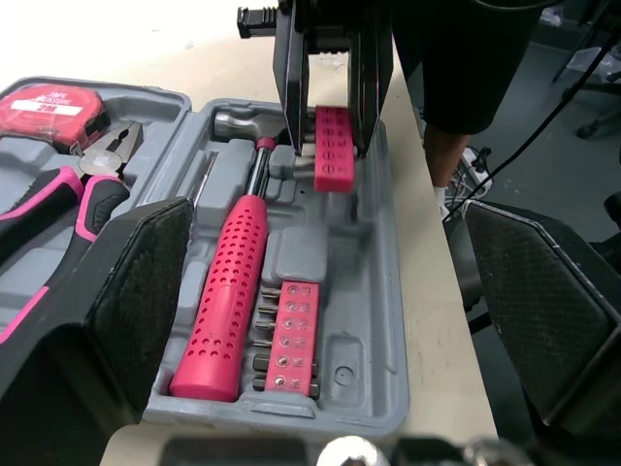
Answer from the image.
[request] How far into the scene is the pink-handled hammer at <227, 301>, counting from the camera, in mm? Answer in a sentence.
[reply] The estimated depth of the pink-handled hammer at <227, 301> from the camera is 157mm.
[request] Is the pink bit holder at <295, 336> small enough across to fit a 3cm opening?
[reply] yes
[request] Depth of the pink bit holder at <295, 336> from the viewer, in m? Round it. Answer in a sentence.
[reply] The distance from the camera to the pink bit holder at <295, 336> is 0.15m.
